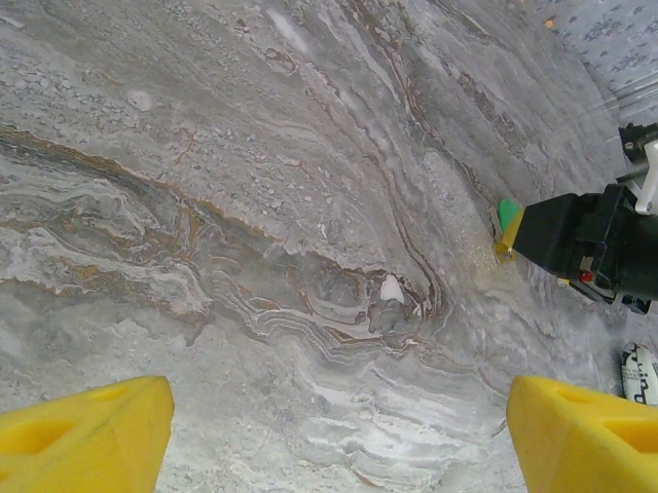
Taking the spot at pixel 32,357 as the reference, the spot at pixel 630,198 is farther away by 12 centimeters.
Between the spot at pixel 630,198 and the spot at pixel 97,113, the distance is 32 centimeters.
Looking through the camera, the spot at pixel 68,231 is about 16 centimeters away.
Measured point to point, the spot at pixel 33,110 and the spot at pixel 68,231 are 5 centimeters apart.
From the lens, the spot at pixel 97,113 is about 18 centimeters away.
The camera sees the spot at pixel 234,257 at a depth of 20 centimeters.
